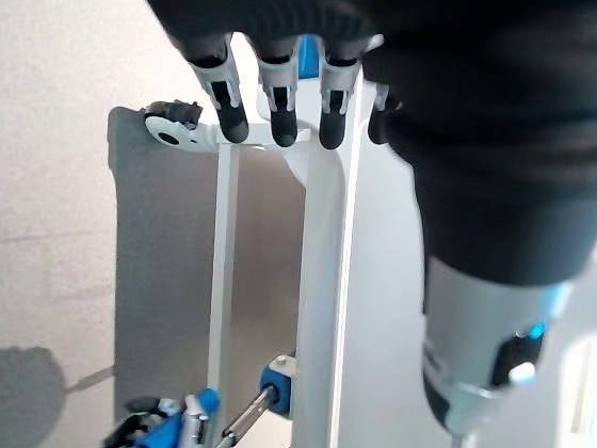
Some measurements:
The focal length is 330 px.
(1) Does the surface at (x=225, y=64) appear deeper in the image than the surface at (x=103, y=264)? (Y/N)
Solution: N
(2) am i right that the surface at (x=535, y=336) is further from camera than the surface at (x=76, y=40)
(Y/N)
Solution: N
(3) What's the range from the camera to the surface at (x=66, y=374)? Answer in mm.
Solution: 590 mm
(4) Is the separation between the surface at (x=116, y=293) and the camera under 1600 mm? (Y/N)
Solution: Y
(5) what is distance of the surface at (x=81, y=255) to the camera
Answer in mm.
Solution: 595 mm
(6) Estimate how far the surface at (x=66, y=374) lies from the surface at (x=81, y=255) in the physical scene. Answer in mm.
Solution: 214 mm
